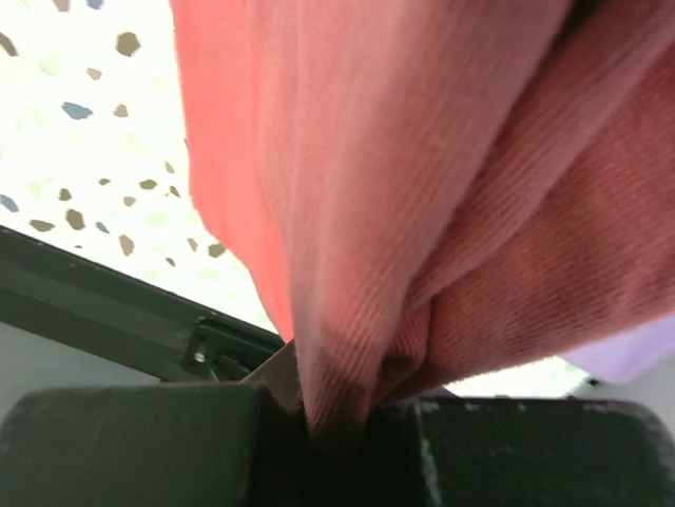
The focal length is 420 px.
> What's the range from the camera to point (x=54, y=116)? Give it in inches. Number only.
10.6
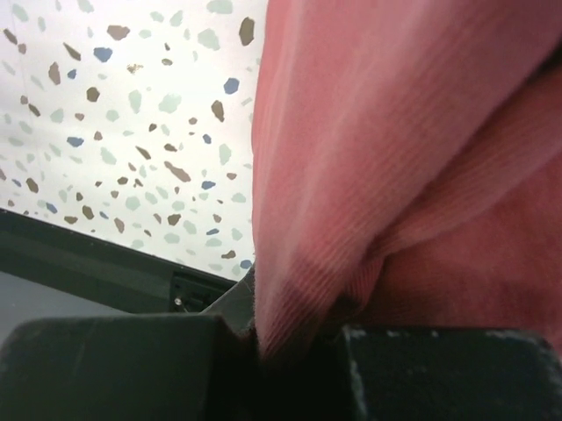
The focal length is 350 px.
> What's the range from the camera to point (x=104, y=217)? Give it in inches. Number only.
15.9
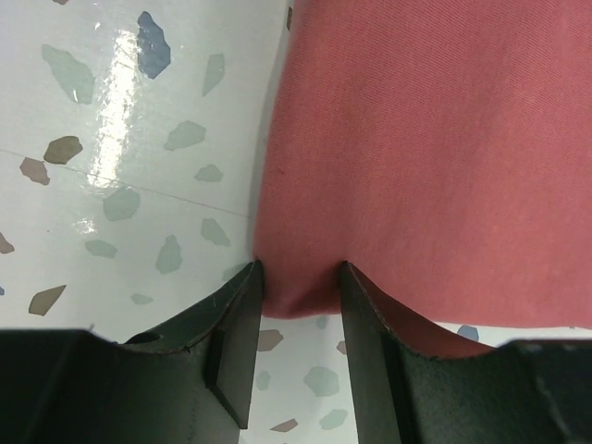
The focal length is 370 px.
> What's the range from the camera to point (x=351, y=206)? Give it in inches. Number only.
5.9
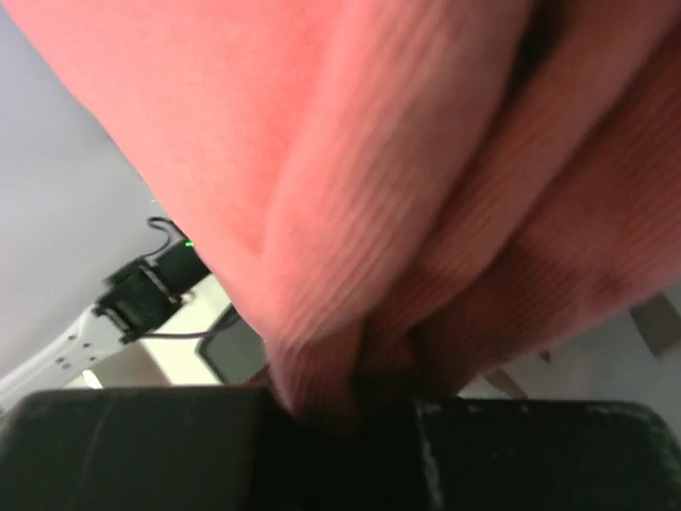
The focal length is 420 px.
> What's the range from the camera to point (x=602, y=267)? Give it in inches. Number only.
2.9
